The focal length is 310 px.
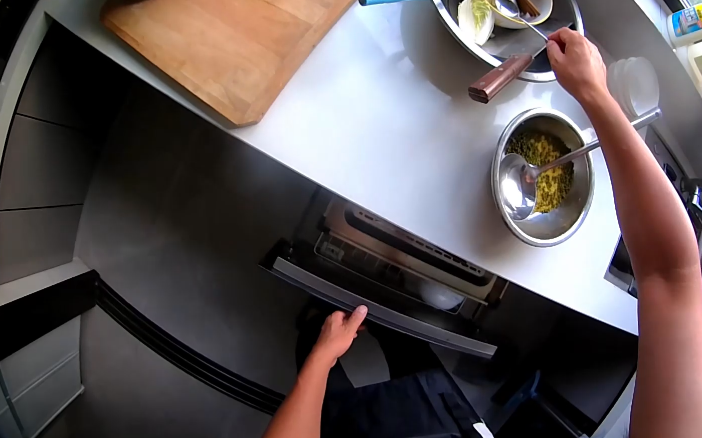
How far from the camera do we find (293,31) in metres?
0.404

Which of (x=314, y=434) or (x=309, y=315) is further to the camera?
(x=309, y=315)

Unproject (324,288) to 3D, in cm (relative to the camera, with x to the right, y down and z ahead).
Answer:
(-5.3, 13.4, 58.7)

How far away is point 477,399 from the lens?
1.280m

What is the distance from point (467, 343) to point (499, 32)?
0.657 metres

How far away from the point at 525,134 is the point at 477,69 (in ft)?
0.471

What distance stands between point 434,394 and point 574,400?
77.0 cm

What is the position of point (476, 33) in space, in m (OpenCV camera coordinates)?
(0.194, -0.294, 0.397)

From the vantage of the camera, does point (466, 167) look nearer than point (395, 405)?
Yes

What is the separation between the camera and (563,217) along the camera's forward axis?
0.446 meters

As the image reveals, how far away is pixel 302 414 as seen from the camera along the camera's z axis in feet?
1.269

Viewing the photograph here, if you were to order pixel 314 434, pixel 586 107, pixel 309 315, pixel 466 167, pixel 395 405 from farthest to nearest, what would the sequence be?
1. pixel 309 315
2. pixel 395 405
3. pixel 466 167
4. pixel 314 434
5. pixel 586 107

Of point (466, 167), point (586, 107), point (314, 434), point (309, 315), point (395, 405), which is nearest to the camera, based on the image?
point (586, 107)

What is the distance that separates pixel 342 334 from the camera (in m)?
0.531

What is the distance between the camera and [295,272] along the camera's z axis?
0.579 meters

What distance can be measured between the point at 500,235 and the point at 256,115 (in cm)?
44.4

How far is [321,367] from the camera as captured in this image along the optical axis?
1.548 ft

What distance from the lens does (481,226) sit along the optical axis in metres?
0.482

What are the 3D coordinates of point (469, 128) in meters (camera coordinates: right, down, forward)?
(0.197, -0.150, 0.473)

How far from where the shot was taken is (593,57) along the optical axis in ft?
0.863

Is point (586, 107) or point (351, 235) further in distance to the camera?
point (351, 235)

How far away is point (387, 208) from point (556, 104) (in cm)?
53.1

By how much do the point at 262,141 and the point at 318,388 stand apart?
39.6 cm
